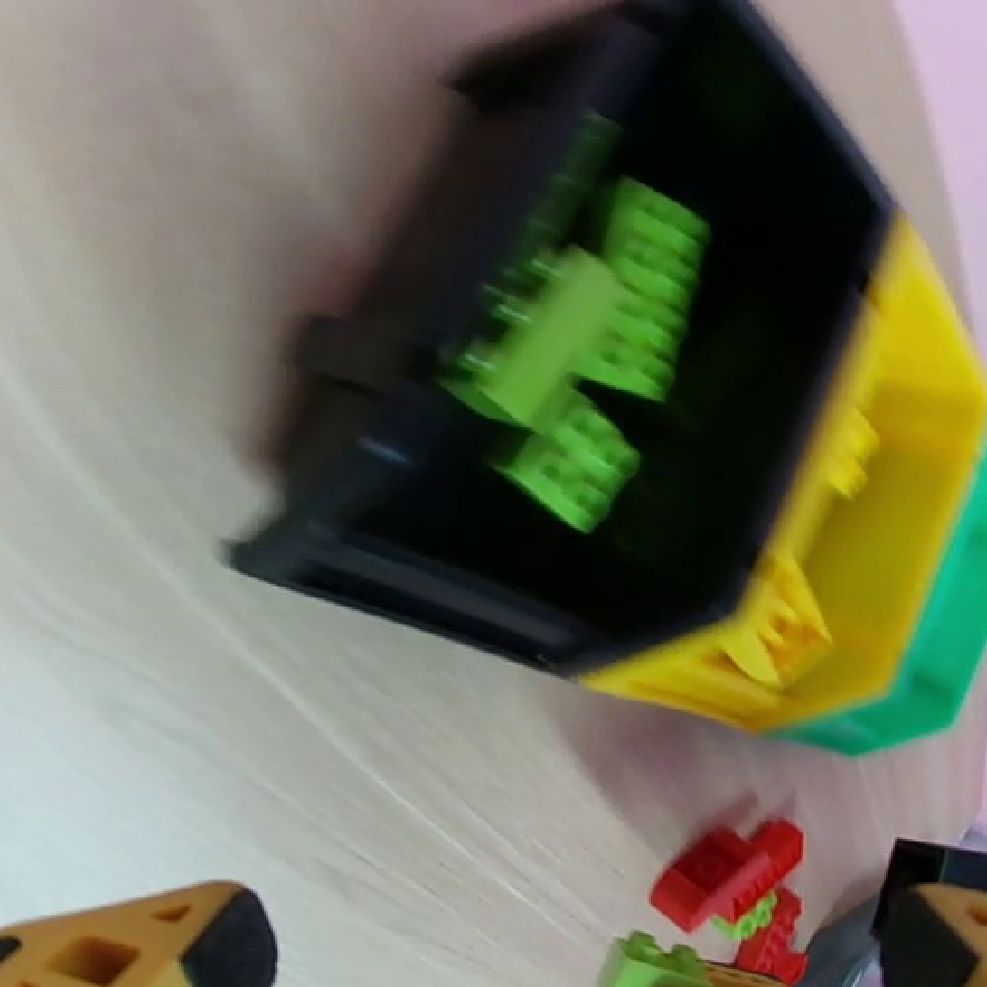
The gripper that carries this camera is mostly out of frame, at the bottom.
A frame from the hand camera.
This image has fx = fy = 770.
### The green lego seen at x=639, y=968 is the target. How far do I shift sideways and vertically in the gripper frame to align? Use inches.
The sideways and vertical offset from the gripper's axis to the green lego seen at x=639, y=968 is 0.8 inches to the right and 5.2 inches down.

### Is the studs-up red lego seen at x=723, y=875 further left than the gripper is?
no

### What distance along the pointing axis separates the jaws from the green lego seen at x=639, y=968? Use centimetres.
About 7.7 centimetres.

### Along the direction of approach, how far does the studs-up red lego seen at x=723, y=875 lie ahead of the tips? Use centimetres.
Something like 19.4 centimetres.

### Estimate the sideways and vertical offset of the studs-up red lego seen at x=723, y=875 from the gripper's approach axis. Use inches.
Go 3.1 inches to the right and 9.0 inches down.

